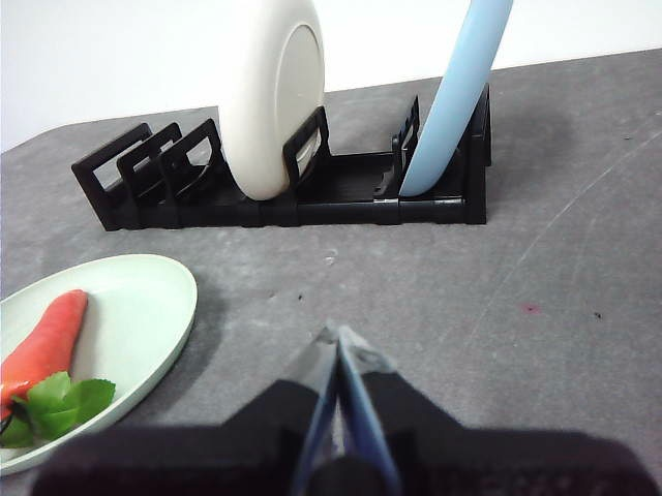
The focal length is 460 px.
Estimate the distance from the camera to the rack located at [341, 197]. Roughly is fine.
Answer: 45 cm.
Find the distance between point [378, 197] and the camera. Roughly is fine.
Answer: 40 cm.
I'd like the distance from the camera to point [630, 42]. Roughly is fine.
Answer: 61 cm.
